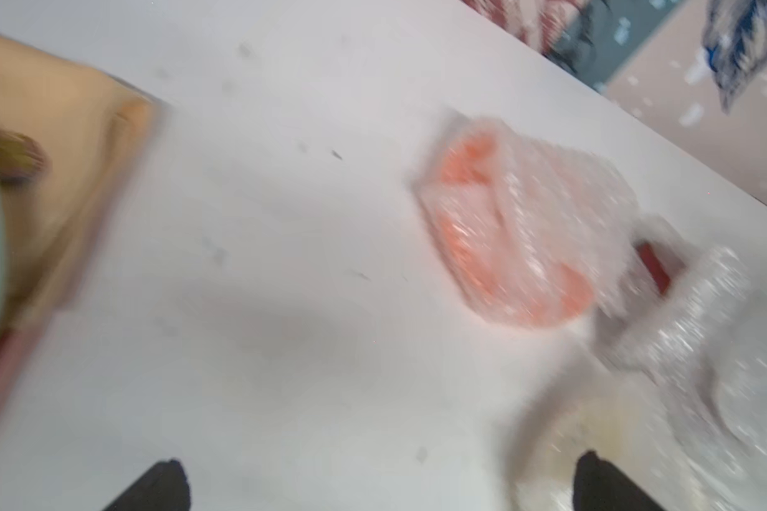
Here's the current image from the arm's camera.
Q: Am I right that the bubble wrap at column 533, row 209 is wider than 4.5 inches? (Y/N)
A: Y
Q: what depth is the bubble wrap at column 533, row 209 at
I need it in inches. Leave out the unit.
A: 10.8
